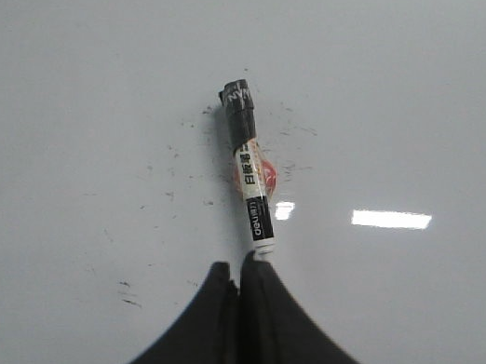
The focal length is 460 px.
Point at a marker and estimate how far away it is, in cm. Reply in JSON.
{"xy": [254, 171], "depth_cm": 29.9}
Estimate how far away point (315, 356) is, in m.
0.073
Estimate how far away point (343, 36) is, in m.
0.337
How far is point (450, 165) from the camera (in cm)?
32.9
